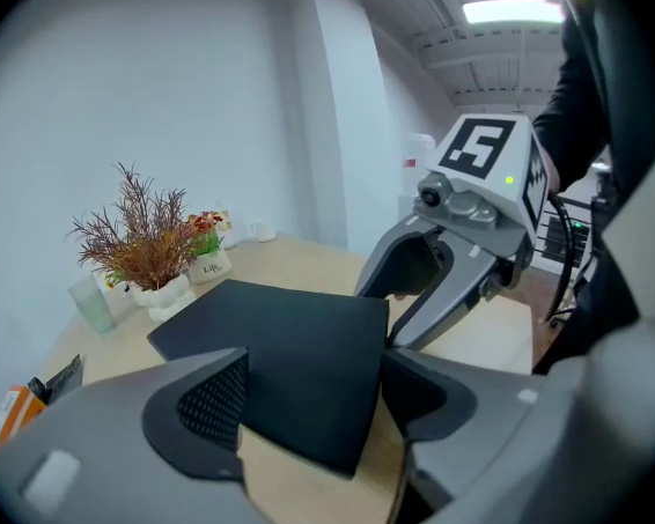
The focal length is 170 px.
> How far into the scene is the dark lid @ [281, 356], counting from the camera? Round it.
approximately 10 centimeters
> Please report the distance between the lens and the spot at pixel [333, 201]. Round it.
approximately 105 centimeters
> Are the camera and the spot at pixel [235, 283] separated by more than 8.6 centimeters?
yes
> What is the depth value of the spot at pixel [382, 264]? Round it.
approximately 16 centimeters
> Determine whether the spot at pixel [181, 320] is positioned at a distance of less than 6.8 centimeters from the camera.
no
